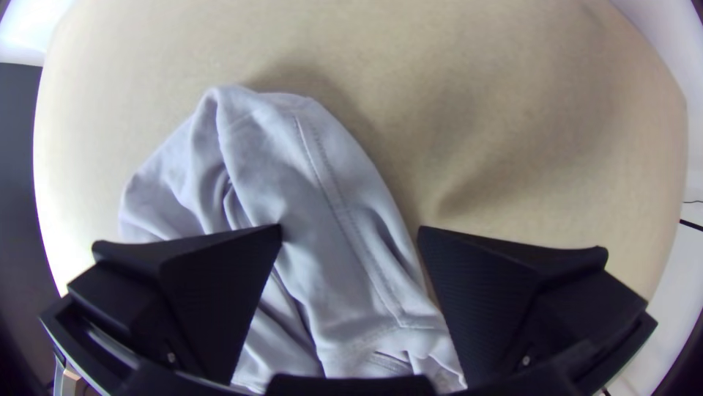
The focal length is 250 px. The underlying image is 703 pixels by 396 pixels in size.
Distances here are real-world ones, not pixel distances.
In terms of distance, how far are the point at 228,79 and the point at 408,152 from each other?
0.354 feet

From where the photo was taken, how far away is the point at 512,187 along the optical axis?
0.388 feet

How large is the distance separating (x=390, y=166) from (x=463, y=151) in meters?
0.039

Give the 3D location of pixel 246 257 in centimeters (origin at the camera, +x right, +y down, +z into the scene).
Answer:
(-3.6, 3.2, 7.9)

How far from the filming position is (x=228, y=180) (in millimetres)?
114

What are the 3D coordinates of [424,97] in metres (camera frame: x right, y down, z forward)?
(0.037, -0.035, 0.119)

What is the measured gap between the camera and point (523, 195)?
0.387 feet

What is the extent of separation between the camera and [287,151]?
4.13 inches

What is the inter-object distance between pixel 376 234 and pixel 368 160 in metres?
0.033

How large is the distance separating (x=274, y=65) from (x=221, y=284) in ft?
0.357

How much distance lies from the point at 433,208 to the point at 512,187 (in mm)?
48

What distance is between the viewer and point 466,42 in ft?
0.371

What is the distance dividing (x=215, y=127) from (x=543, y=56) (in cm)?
18.9

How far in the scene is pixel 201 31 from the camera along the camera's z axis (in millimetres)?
126

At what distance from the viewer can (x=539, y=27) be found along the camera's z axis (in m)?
0.106

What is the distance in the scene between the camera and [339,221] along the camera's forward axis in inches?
4.28

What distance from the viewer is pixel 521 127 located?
4.51 inches

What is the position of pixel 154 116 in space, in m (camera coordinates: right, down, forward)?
(-0.137, -0.036, 0.134)
